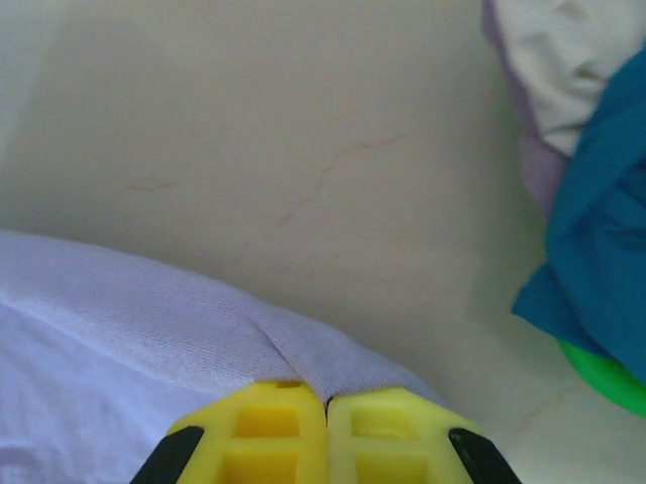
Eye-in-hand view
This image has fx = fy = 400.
nearer to lens (the spot at pixel (x=261, y=79) / the spot at pixel (x=577, y=169)) - The spot at pixel (x=577, y=169).
the spot at pixel (x=525, y=48) depth from viewpoint - 21 cm.
d(the spot at pixel (x=577, y=169), the spot at pixel (x=261, y=79)) - 31 cm.
the spot at pixel (x=304, y=97) range from camera - 39 cm.
range to the spot at pixel (x=16, y=456) - 31 cm.
the spot at pixel (x=296, y=109) camera distance - 39 cm.
